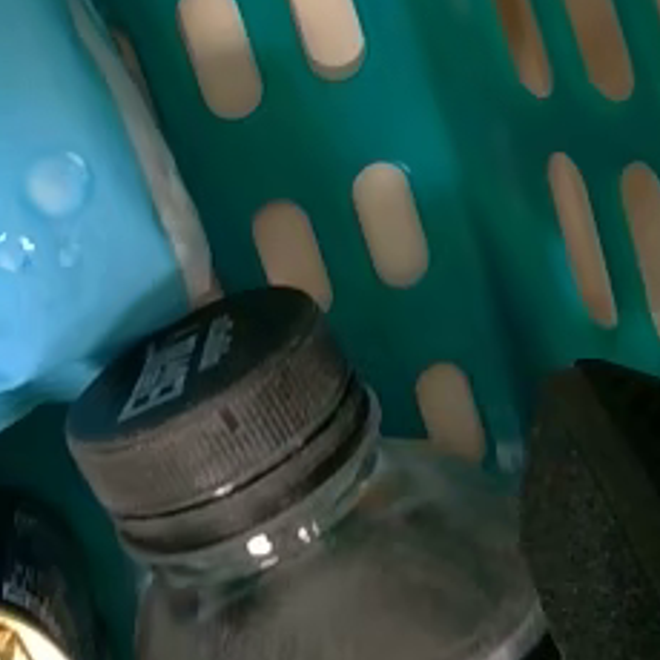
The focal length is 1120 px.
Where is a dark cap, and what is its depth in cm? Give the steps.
Position in the image: (233, 411)
Edge pixels: (97, 492), (341, 352)
Size in the image = √((341 - 97)² + (492 - 352)²) = 281 px
Real size ≈ 3.8 cm
Depth = focal length · real size / size in the image = 1120 · 3.8 / 281 = 15.1 cm
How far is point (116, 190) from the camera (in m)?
0.149
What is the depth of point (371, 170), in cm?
19.0
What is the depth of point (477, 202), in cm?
18.9
